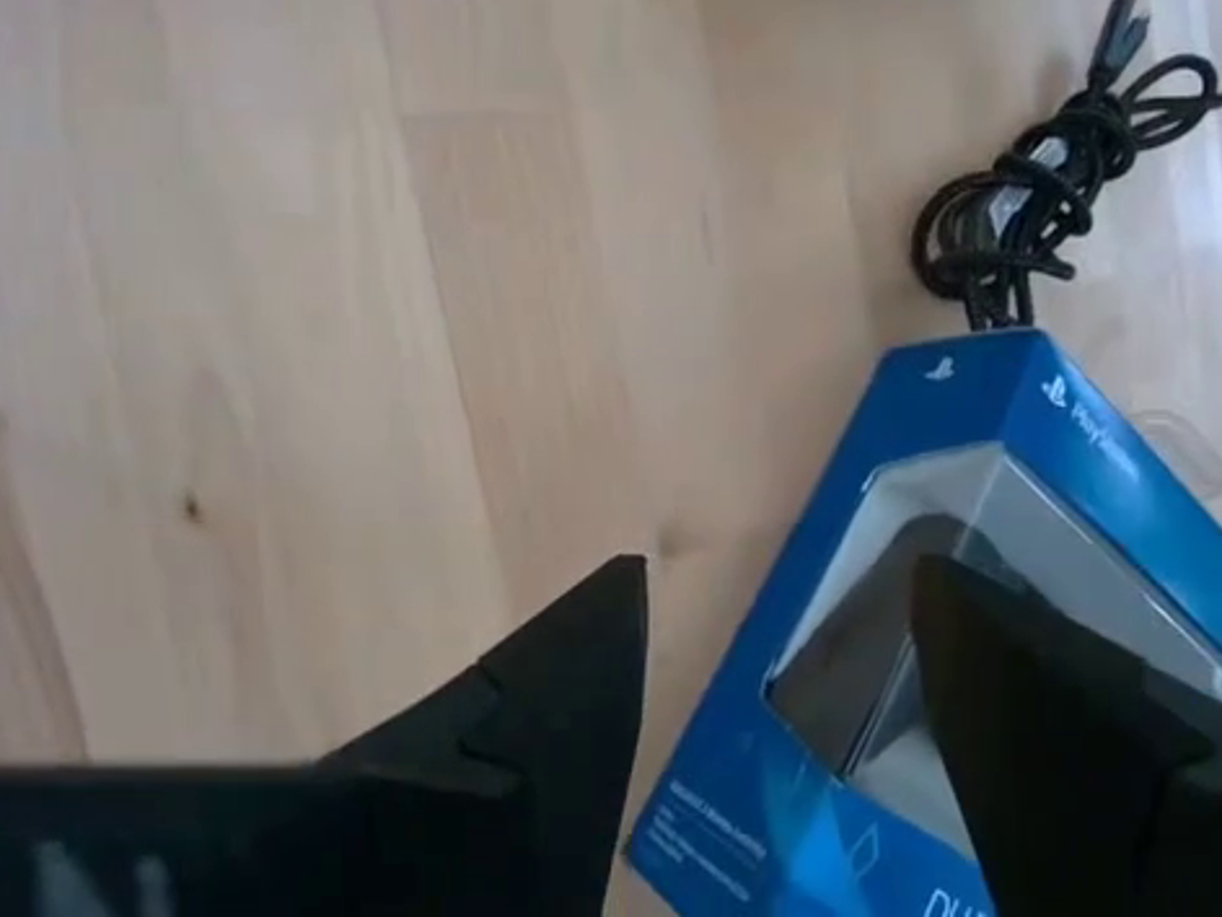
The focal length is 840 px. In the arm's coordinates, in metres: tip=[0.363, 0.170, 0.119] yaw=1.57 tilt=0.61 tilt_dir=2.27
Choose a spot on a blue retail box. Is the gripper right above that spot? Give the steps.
Blue retail box: pixel (992, 472)
Where the gripper would land: (531, 530)
Error right in the image ~ 0.111 m
Error up in the image ~ 0.015 m
Image right, in the arm's axes = (cos(yaw), sin(yaw)) = (cos(1.57), sin(1.57)) = (0.001, 1.000)
Image up, in the arm's axes = (-sin(yaw), cos(yaw)) = (-1.000, 0.001)
Move = error right * image right + error up * image up = 0.111 * (0.001, 1.000) + 0.015 * (-1.000, 0.001) = (-0.015, 0.111) m
Target = tip + move = (0.363, 0.170) + (-0.015, 0.111) = (0.348, 0.281) m
Distance to move = sqrt((-0.015)**2 + 0.111**2) = 0.112 m
Lined up (within 0.02 m)? 0.112 >= 0.02, so no
